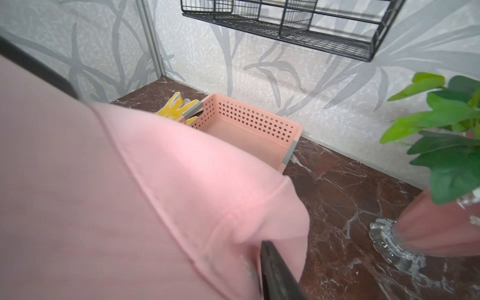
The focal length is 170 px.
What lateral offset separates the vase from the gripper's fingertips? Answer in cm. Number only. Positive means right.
29.0

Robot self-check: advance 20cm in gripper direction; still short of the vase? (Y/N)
N

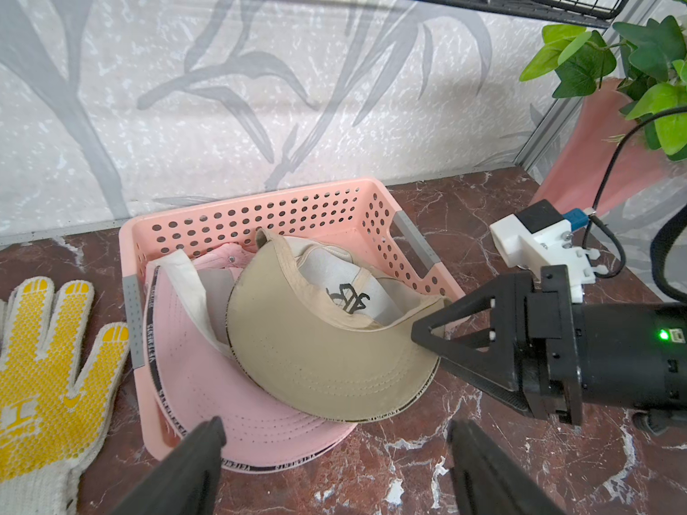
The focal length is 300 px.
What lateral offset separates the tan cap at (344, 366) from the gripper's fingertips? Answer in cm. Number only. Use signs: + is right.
0.7

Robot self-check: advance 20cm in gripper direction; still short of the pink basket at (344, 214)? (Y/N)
Y

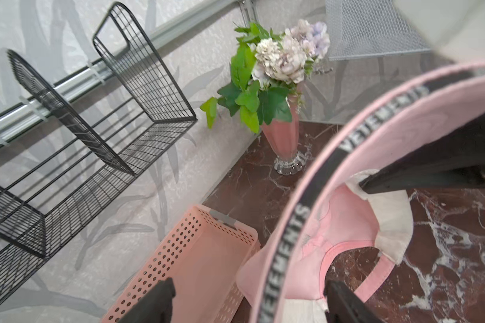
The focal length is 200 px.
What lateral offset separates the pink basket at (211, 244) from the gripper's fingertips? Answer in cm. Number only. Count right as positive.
-9.4

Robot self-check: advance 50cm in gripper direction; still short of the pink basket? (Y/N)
N

